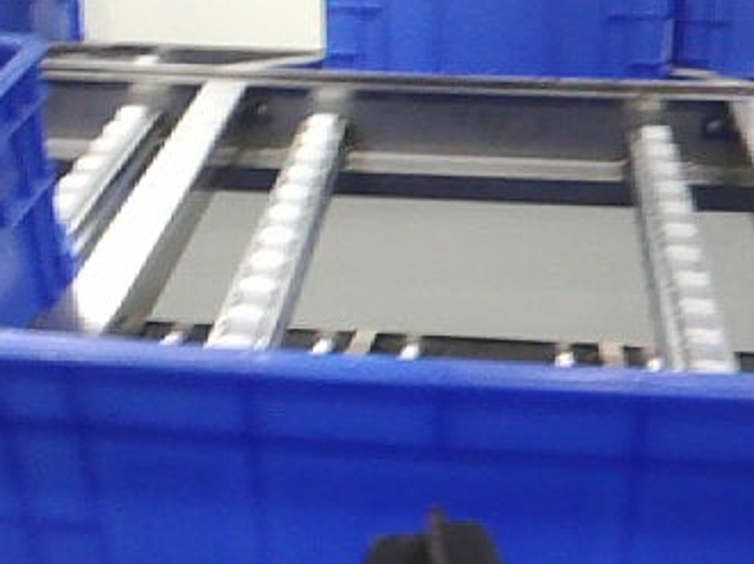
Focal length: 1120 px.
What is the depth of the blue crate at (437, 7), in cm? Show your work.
Physical span ≈ 40.3 cm
Edges: (326, 5), (671, 12)
Span in pixels = √((671 - 326)² + (12 - 5)²) = 345 px
Distance = focal length · physical span / span in pixels = 1120 · 40.3 / 345 = 130.8 cm
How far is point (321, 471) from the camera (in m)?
0.41
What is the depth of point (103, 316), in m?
0.69
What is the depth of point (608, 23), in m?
1.31
